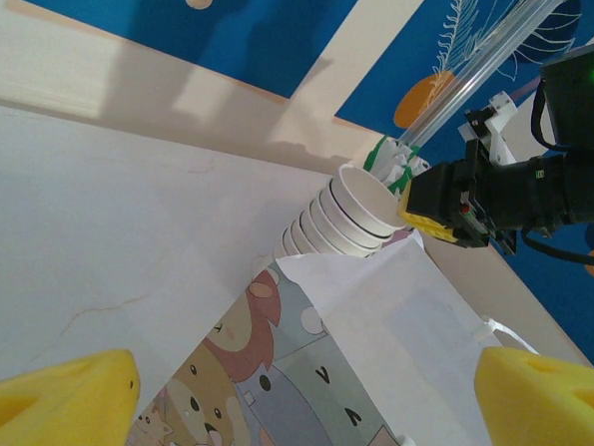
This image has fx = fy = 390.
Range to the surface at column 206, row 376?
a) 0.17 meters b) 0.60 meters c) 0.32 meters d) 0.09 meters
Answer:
a
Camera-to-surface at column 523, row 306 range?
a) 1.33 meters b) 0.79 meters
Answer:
b
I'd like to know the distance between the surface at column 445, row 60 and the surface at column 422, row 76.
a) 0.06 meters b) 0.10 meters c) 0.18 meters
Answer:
a
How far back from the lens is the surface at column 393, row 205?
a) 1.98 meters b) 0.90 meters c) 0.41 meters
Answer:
c
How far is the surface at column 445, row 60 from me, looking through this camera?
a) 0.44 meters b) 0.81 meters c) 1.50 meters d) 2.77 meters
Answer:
b
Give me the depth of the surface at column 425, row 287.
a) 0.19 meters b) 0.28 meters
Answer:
a
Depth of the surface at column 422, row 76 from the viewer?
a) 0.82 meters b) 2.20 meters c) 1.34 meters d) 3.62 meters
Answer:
a
